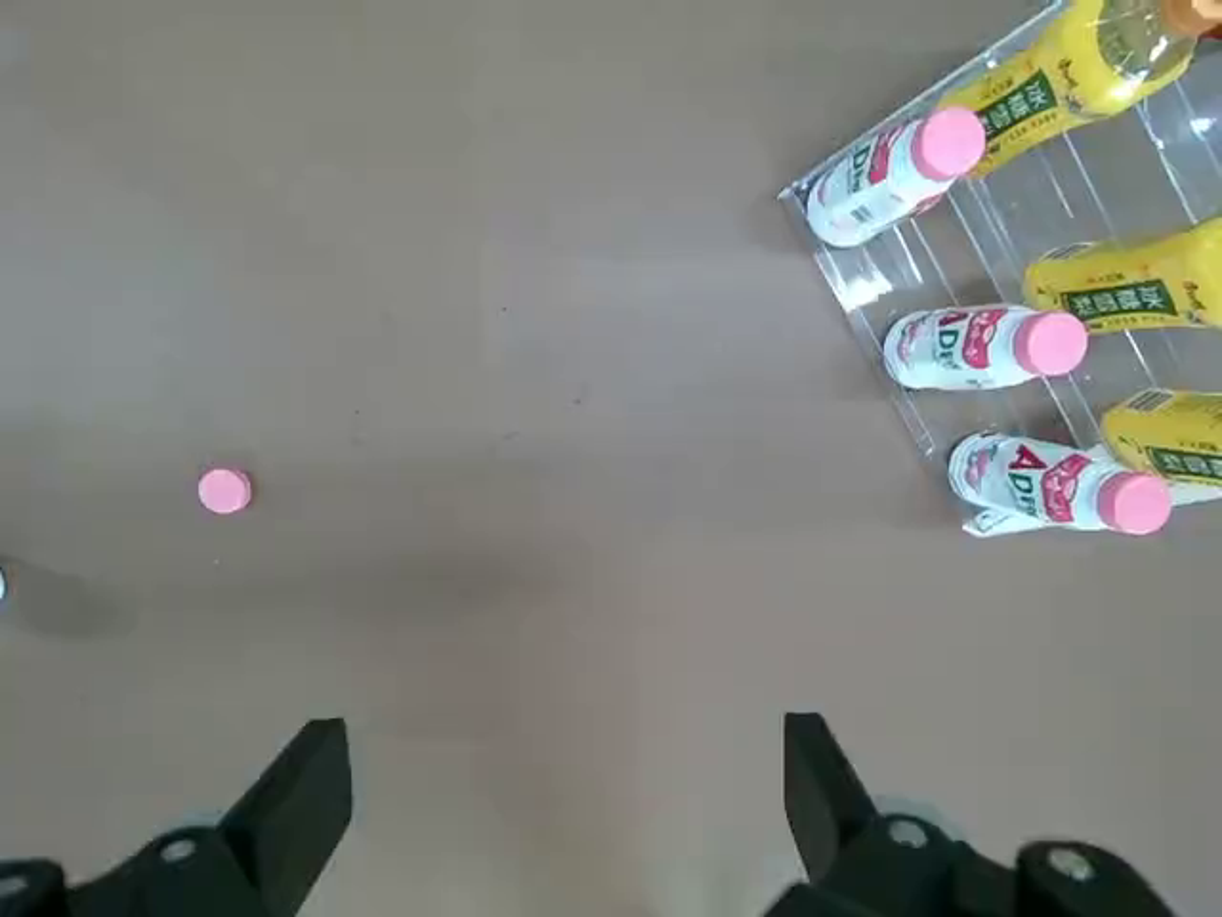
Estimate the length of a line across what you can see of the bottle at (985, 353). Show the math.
Physical size: about 5.7 cm
Opposite edges: (983, 307), (988, 389)
Apparent size = sqrt((988 - 983)^2 + (389 - 307)^2) = 82 px
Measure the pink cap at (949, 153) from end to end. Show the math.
Physical size: about 4.1 cm
Opposite edges: (949, 107), (949, 180)
Apparent size = 180 - 107 = 73 px
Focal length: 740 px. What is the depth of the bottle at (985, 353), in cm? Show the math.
Distance = focal length * physical size / apparent size = 740 * 5.7 / 82 = 51.4 cm
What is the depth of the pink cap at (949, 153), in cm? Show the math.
Distance = focal length * physical size / apparent size = 740 * 4.1 / 73 = 41.6 cm
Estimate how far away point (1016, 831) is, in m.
0.71
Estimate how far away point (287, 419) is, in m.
0.63
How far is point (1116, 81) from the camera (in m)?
0.38
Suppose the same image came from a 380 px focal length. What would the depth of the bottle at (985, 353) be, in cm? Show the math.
Distance = focal length * physical size / apparent size = 380 * 5.7 / 82 = 26.4 cm
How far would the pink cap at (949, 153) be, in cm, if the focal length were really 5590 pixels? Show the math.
Distance = focal length * physical size / apparent size = 5590 * 4.1 / 73 = 314.0 cm
